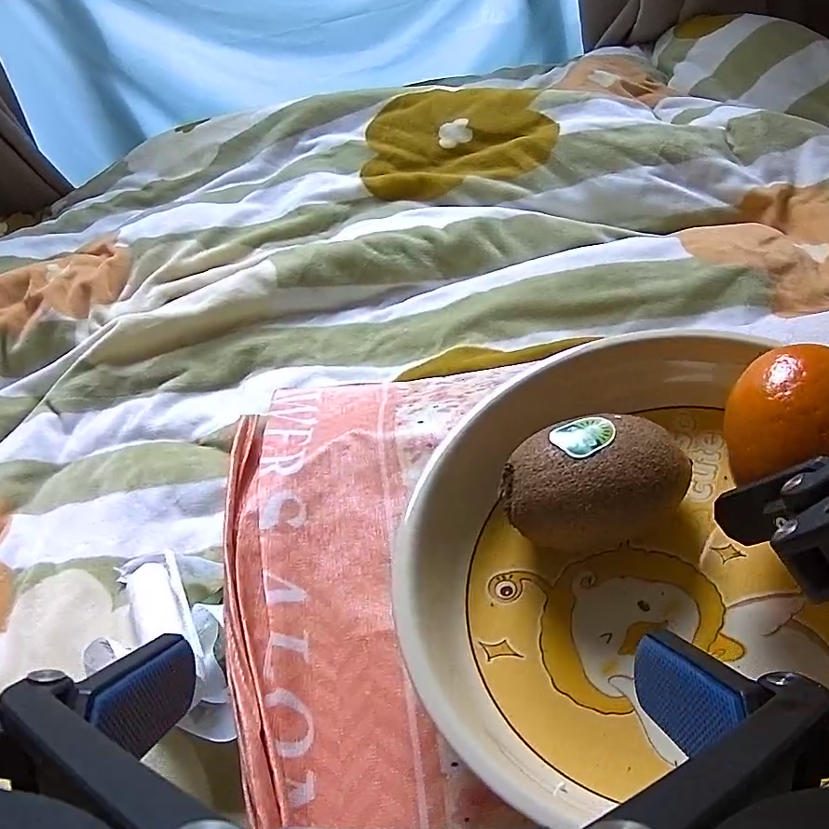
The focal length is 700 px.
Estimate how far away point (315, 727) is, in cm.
22.1
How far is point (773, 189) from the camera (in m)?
0.671
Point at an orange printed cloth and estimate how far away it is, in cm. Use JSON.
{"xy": [339, 745], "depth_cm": 21.6}
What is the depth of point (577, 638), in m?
0.217
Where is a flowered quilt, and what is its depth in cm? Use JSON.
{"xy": [29, 396], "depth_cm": 74.0}
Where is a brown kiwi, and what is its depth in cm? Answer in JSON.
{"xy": [598, 501], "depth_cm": 21.1}
